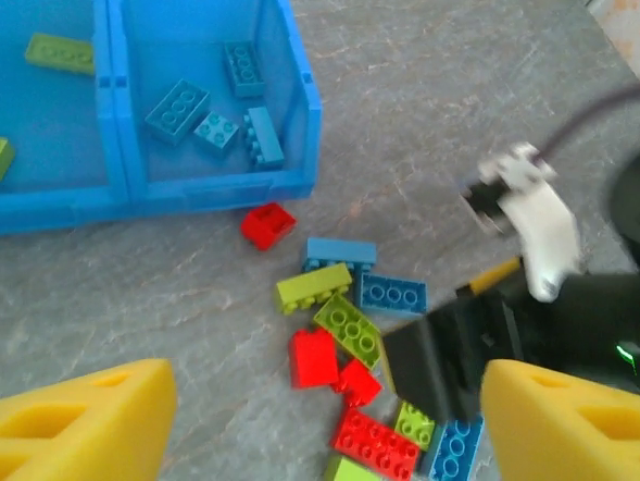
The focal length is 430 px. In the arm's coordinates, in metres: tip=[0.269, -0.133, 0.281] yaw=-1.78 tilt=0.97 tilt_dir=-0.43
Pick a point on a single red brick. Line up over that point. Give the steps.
Single red brick: at (268, 224)
Spot straight below the gripper: (229, 426)
Error right in the picture ≈ 0.017 m
Error up in the picture ≈ 0.164 m
Picture right, in the arm's axes = (cos(yaw), sin(yaw)) = (cos(-1.78), sin(-1.78)) = (-0.208, -0.978)
Picture up, in the arm's axes = (-sin(yaw), cos(yaw)) = (0.978, -0.208)
Move = error right × picture right + error up × picture up = 0.017 × (-0.208, -0.978) + 0.164 × (0.978, -0.208) = (0.157, -0.051) m
Target = tip + move = (0.269, -0.133) + (0.157, -0.051) = (0.426, -0.184) m
Length of the move = √(0.157² + (-0.051)²) = 0.165 m
Lined up before moving (within 0.02 m)? 0.165 ≥ 0.02, so no
